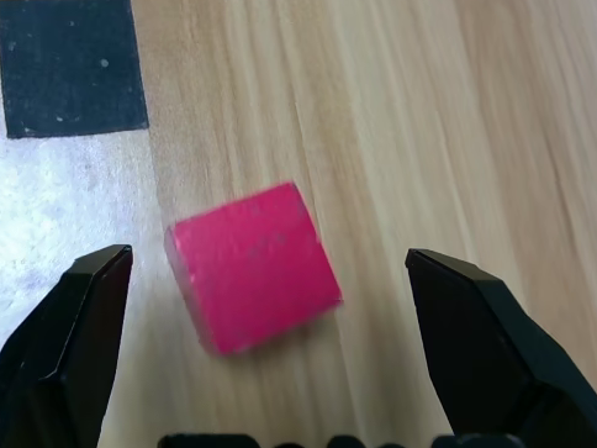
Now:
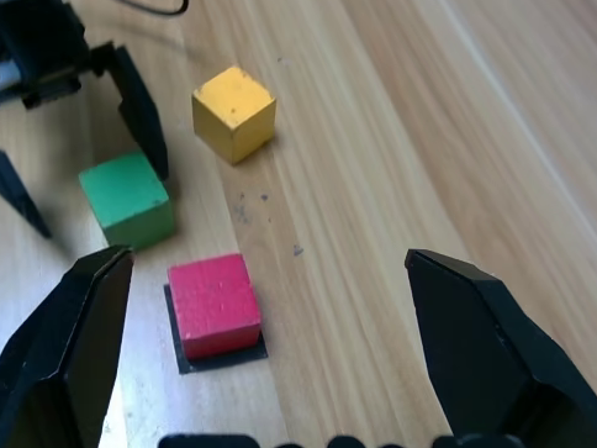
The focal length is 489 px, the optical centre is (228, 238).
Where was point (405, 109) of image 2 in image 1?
out of view
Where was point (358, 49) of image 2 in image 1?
out of view
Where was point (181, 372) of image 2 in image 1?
[11, 136]
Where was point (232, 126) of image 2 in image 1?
out of view
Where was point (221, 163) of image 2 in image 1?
out of view
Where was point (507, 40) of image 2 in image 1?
out of view
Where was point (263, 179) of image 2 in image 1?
out of view
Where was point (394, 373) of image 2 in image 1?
[327, 169]
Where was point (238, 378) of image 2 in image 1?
[100, 152]
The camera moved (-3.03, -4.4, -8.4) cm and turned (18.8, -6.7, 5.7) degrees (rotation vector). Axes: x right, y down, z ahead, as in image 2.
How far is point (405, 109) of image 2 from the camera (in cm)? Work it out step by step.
In image 1: out of view, so can't triangulate
Depth ≈ 35.7 cm
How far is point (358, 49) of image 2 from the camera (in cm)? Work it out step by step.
In image 1: out of view, so can't triangulate
Depth ≈ 38.7 cm
